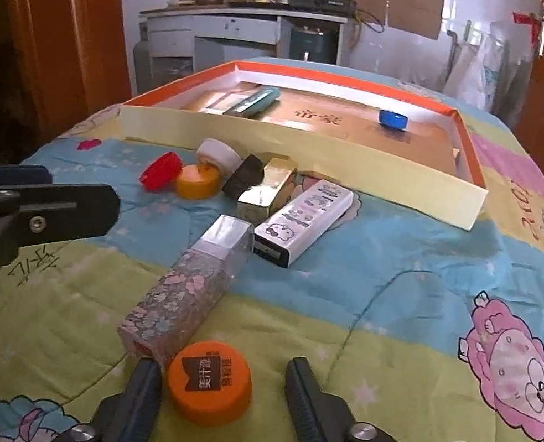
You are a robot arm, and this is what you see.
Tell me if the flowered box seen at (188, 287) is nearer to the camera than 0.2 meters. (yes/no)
yes
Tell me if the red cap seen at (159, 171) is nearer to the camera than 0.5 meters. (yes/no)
yes
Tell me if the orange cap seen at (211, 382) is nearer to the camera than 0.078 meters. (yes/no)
no
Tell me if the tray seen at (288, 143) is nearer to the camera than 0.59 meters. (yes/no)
yes
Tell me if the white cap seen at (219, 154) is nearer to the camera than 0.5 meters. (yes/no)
yes
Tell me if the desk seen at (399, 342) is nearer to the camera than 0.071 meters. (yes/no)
no
